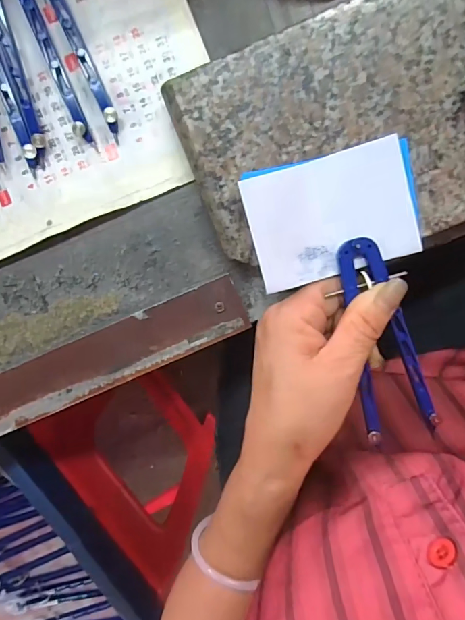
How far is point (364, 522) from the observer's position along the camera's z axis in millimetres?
211

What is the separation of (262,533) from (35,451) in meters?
0.296

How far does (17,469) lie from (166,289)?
0.838 ft

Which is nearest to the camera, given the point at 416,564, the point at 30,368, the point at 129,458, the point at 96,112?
the point at 416,564

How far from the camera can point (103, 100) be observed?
0.249 m

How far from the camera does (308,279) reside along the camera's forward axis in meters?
0.240

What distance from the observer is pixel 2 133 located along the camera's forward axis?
0.253 metres

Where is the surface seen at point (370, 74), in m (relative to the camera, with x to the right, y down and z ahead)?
(0.074, -0.127, 0.228)

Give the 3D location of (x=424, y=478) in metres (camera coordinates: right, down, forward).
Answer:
(0.100, 0.088, 0.222)

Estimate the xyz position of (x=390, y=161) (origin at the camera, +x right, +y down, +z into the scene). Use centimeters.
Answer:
(8.7, -8.2, 23.3)

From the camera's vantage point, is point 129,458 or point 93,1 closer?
point 93,1

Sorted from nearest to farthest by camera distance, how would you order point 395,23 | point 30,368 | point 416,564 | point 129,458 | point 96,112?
point 416,564 → point 395,23 → point 96,112 → point 30,368 → point 129,458

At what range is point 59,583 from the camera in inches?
19.53

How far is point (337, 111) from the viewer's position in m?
0.231

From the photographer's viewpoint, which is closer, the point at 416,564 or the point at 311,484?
the point at 416,564

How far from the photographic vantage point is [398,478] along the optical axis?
228 millimetres

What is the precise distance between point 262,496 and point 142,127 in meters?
0.222

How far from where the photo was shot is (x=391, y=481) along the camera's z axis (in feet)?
0.747

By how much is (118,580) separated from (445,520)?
14.70 inches

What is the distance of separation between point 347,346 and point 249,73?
15.4 centimetres

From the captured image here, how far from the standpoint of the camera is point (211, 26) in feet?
0.802

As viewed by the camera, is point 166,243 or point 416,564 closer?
point 416,564

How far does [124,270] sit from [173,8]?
0.153 meters
